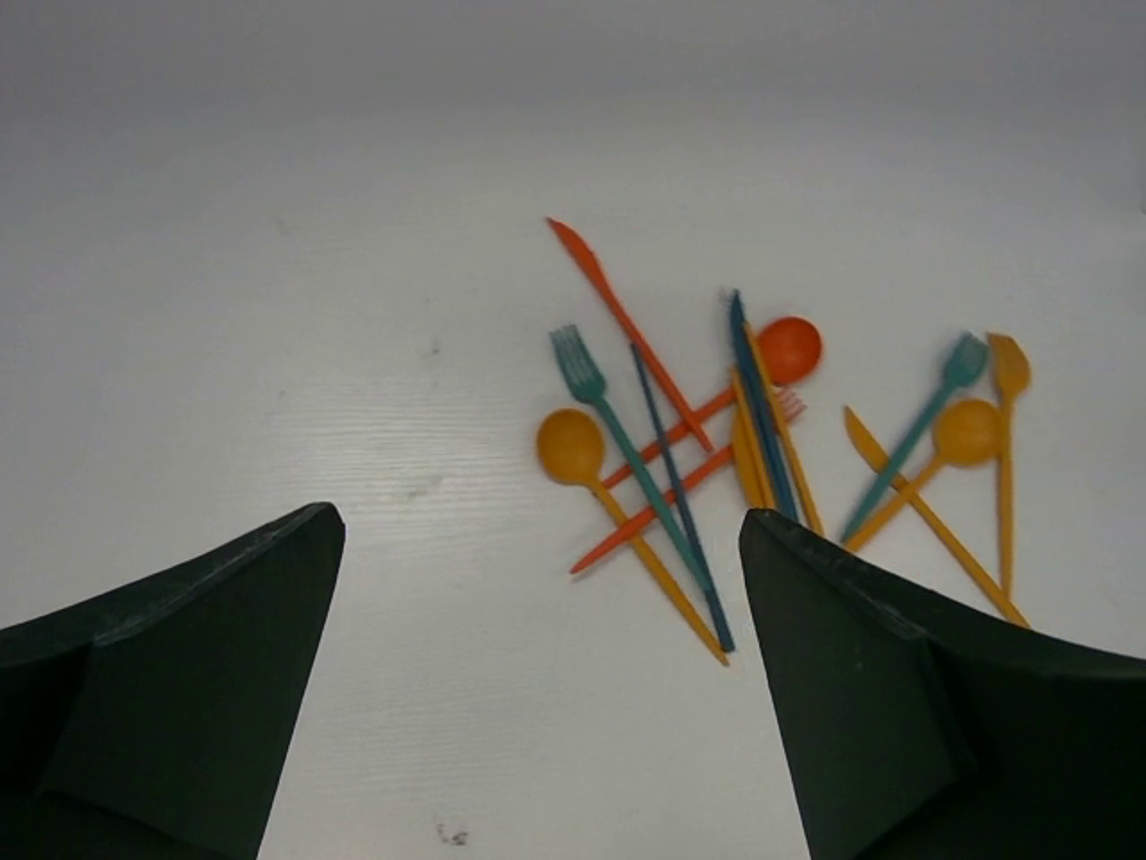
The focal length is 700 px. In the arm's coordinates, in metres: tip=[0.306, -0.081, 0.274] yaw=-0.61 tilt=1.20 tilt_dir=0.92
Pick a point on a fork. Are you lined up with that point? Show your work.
Fork: at (586, 386)
Spot straight below the gripper: (512, 611)
Error right in the picture ≈ 0.041 m
Error up in the picture ≈ 0.135 m
Picture right, in the arm's axes = (cos(yaw), sin(yaw)) = (cos(-0.61), sin(-0.61)) = (0.820, -0.573)
Picture up, in the arm's axes = (-sin(yaw), cos(yaw)) = (0.573, 0.820)
Move = error right * picture right + error up * picture up = 0.041 * (0.820, -0.573) + 0.135 * (0.573, 0.820) = (0.111, 0.087) m
New position = tip + move = (0.306, -0.081) + (0.111, 0.087) = (0.417, 0.006) m
Distance to move = sqrt(0.111^2 + 0.087^2) = 0.141 m
Lined up (within 0.02 m)? 0.141 >= 0.02, so no
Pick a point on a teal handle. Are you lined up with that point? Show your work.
Teal handle: at (924, 420)
Spot straight below the gripper: (512, 611)
Error right in the picture ≈ 0.260 m
Error up in the picture ≈ 0.119 m
Picture right, in the arm's axes = (cos(yaw), sin(yaw)) = (cos(-0.61), sin(-0.61)) = (0.820, -0.573)
Picture up, in the arm's axes = (-sin(yaw), cos(yaw)) = (0.573, 0.820)
Move = error right * picture right + error up * picture up = 0.260 * (0.820, -0.573) + 0.119 * (0.573, 0.820) = (0.281, -0.051) m
New position = tip + move = (0.306, -0.081) + (0.281, -0.051) = (0.587, -0.132) m
Distance to move = sqrt(0.281^2 + (-0.051)^2) = 0.286 m
Lined up (within 0.02 m)? 0.286 >= 0.02, so no
